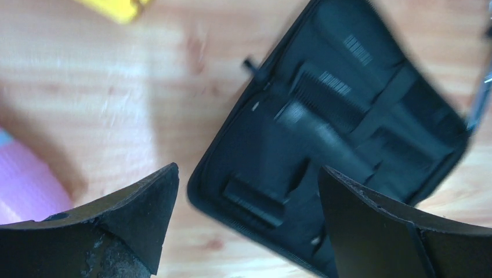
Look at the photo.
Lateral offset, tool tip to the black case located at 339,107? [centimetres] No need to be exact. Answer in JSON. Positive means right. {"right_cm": 8}
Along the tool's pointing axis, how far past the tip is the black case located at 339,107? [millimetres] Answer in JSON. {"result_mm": 77}
